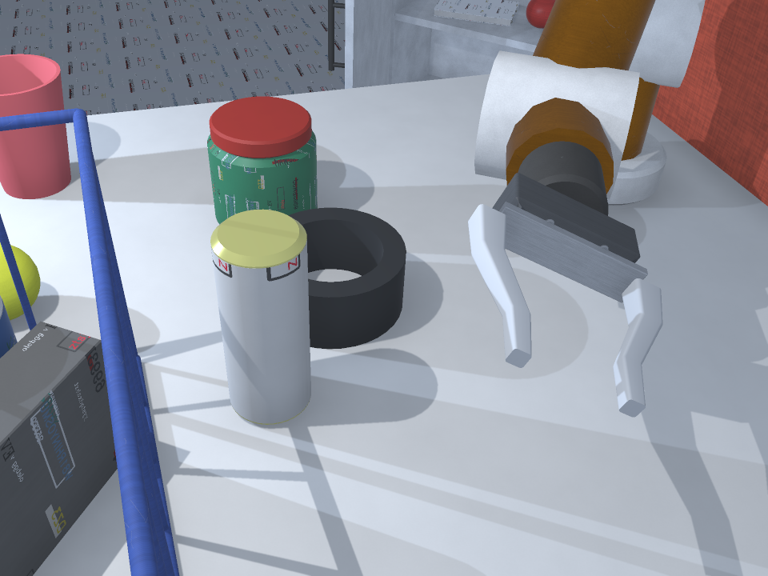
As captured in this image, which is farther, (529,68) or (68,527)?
(529,68)

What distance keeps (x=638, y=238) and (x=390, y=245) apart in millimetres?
241

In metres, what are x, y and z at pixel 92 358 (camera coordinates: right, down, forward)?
(-0.154, 0.037, 0.410)

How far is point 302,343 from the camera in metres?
0.464

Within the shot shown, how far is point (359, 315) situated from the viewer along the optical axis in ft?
1.761

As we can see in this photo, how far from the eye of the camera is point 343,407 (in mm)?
508

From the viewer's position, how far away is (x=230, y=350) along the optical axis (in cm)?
45.9

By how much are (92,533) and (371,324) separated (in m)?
0.223

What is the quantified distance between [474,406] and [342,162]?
32.8cm

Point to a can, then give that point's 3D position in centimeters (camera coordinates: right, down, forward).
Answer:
[264, 314], at (-6.7, 1.4, 43.1)

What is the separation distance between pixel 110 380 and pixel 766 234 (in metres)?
0.609

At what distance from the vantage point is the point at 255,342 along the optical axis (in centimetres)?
44.4

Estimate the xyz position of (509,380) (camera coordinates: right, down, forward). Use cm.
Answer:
(8.6, 6.4, 53.4)

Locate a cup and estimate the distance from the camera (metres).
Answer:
(33, 148), 0.649 metres

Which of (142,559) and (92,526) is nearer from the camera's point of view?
(142,559)

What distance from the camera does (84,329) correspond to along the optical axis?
556mm

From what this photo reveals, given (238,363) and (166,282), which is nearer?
(238,363)

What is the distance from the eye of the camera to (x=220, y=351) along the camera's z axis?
0.544 meters

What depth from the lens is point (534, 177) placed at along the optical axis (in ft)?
1.475
